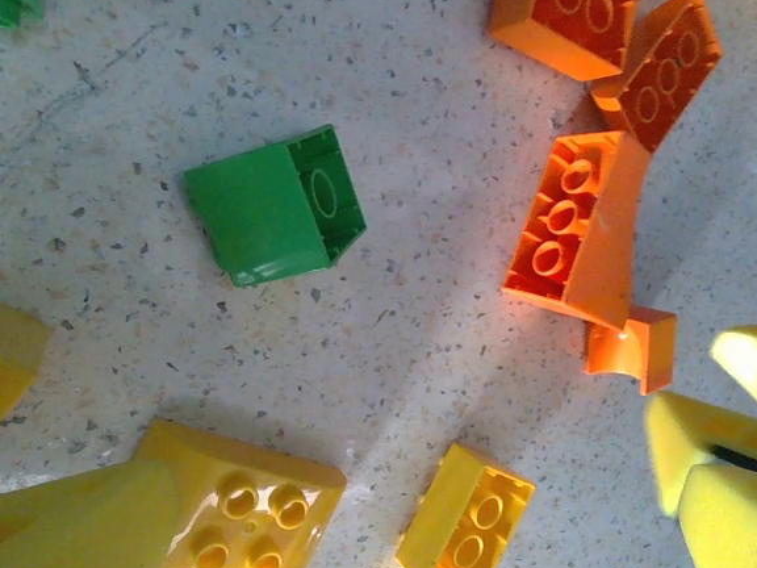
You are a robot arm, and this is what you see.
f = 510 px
[request] Should the end effector go left or right so it's aligned with the green lego at (x=276, y=205)? Reply in plain English.
[reply] Left, as far as I can tell.
[request] How would the gripper need to translate, in its own coordinates, for its tips to touch the yellow lego at (x=460, y=531)? Reply in plain English.
[reply] Move 12 mm to the right, 83 mm down and 57 mm forward.
[request] I'm the arm. In my wrist camera, how far is the green lego at (x=276, y=205) above or below where I'm pointing? Reply in plain English.
[reply] About 38 mm up.
[request] Tell me the along-axis distance from the gripper's tips to the green lego at (x=276, y=205). Reply in plain English.
[reply] 49 mm ahead.
